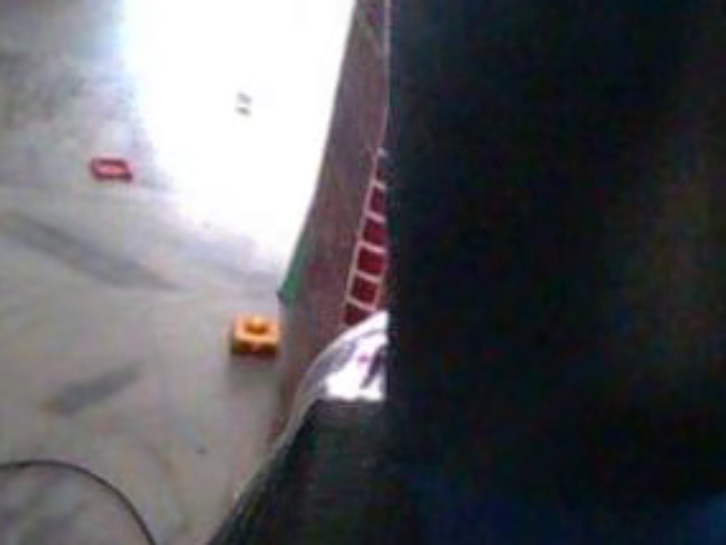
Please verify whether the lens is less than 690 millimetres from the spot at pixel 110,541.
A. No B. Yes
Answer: A
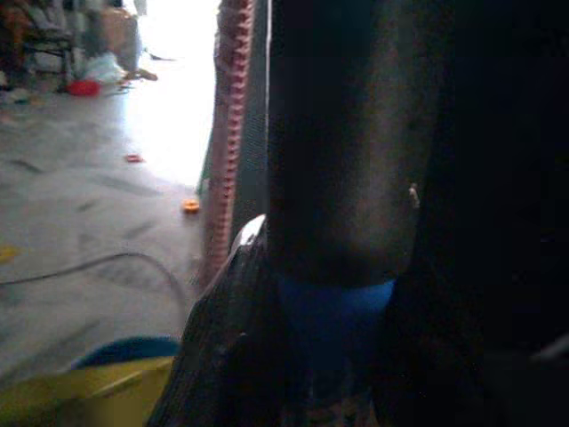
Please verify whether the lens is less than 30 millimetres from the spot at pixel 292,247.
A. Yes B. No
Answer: B
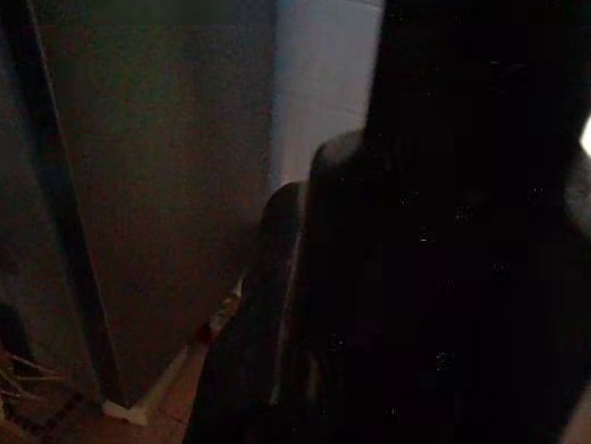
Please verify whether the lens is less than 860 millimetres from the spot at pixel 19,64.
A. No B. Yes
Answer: B
